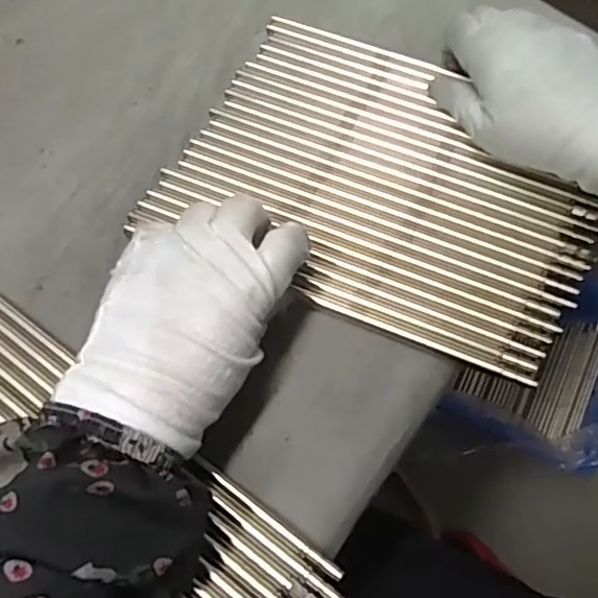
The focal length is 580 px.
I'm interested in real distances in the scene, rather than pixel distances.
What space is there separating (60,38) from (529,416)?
3.031ft

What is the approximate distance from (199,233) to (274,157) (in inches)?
3.78

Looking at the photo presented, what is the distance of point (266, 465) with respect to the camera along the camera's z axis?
0.977 ft

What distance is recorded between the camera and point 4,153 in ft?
1.205

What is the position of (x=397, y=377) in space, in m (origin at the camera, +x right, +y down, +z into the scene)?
(0.052, 0.039, 0.302)

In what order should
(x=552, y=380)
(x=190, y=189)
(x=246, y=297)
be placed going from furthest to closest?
1. (x=552, y=380)
2. (x=190, y=189)
3. (x=246, y=297)

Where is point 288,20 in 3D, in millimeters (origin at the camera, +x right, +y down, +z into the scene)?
(-6, -185, 373)

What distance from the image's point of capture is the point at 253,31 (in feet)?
1.224

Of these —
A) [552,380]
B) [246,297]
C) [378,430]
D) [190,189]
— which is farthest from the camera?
[552,380]

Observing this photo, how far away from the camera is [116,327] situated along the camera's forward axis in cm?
25.9

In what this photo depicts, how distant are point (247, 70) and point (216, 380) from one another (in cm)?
21.0

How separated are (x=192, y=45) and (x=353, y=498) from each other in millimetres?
290

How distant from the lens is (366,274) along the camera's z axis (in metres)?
0.316

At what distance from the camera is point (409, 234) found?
0.321m

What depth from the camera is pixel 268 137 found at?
348 millimetres

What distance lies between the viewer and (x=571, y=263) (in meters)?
0.302

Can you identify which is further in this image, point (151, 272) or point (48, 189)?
point (48, 189)

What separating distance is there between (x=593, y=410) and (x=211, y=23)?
868 millimetres

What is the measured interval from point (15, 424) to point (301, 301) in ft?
0.454

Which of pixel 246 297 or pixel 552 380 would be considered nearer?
pixel 246 297

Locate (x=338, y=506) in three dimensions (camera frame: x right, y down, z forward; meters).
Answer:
(0.021, 0.098, 0.289)

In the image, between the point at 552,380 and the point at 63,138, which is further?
the point at 552,380

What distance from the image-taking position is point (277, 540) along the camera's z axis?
283 mm
